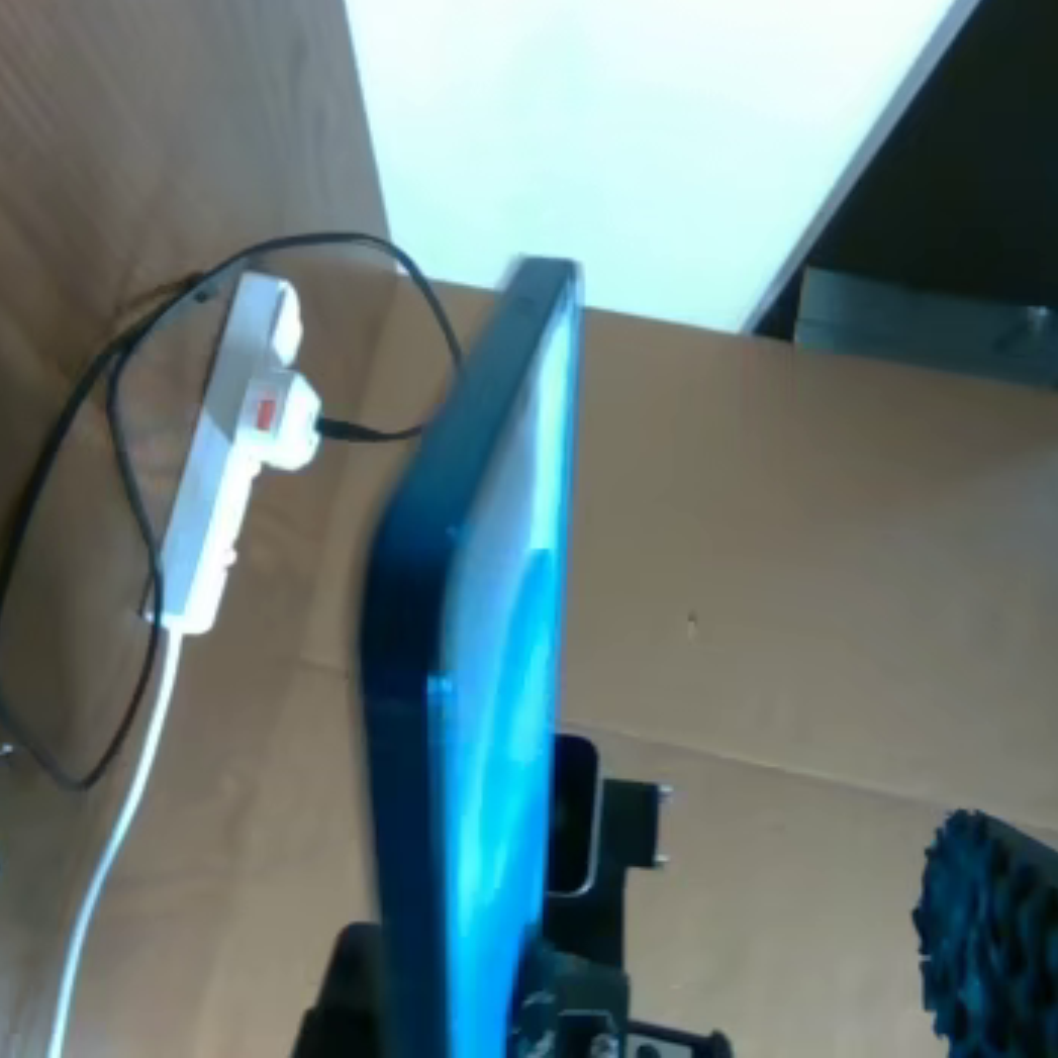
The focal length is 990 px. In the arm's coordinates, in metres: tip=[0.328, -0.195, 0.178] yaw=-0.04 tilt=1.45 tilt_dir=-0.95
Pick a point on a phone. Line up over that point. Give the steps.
Phone: at (468, 635)
Where the gripper would land: (442, 861)
Gap right in the image ≈ 0.021 m
Gap up in the image ≈ 0.012 m
Image right, in the arm's axes = (cos(yaw), sin(yaw)) = (cos(-0.04), sin(-0.04)) = (0.999, -0.040)
Image up, in the arm's axes = (-sin(yaw), cos(yaw)) = (0.040, 0.999)
Move = gap right × image right + gap up × image up = 0.021 × (0.999, -0.040) + 0.012 × (0.040, 0.999) = (0.021, 0.011) m
New position = tip + move = (0.328, -0.195) + (0.021, 0.011) = (0.349, -0.184) m
Length of the move = √(0.021² + 0.011²) = 0.024 m
Lined up before the move (within 0.02 m)? 0.024 ≥ 0.02, so no
